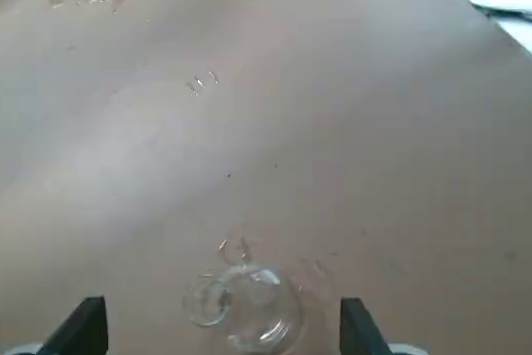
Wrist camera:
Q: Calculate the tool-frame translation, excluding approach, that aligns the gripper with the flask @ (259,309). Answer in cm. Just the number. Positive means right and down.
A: 1.9, 12.3
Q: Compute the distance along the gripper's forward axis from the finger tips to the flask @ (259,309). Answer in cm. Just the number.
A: 23.6
